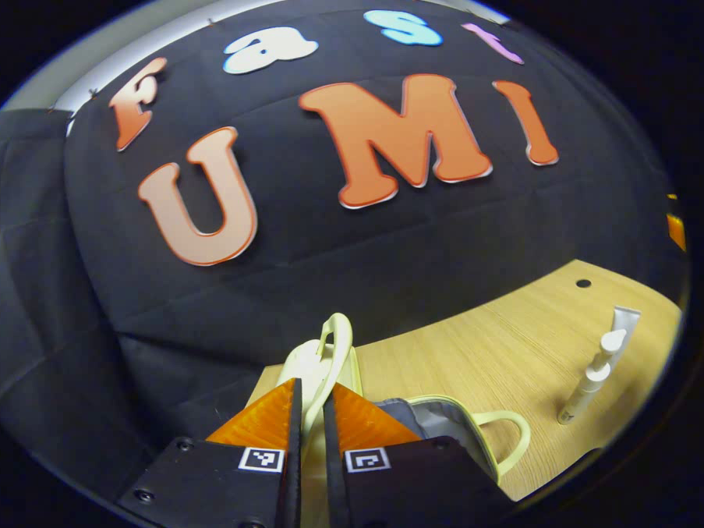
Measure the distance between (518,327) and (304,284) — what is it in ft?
1.659

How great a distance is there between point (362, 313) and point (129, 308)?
2.048 feet

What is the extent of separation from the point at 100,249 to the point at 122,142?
33.0 centimetres

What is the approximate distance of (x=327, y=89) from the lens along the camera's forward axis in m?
0.395

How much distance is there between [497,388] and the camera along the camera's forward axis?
32.3cm

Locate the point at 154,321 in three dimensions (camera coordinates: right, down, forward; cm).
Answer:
(-50.8, 17.1, 48.5)

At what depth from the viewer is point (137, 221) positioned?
0.412 metres

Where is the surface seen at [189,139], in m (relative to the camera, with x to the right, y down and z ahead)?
(-0.325, -0.307, 0.382)

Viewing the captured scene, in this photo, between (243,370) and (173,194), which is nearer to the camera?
(173,194)

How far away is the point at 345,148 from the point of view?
44.2 cm

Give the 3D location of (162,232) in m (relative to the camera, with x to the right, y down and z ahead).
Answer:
(-0.414, -0.085, 0.433)

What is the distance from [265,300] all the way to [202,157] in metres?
0.379

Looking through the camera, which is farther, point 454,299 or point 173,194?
point 454,299

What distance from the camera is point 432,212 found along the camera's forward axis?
1.669 feet

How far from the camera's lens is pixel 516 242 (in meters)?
0.566

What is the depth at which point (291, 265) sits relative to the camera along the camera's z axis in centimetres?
50.2

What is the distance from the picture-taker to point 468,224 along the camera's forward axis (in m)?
0.529

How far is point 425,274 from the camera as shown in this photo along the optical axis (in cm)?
55.4

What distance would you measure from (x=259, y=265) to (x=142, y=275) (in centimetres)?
31.6

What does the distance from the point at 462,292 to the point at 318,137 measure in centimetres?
51.9

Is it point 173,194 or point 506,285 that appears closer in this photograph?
point 173,194
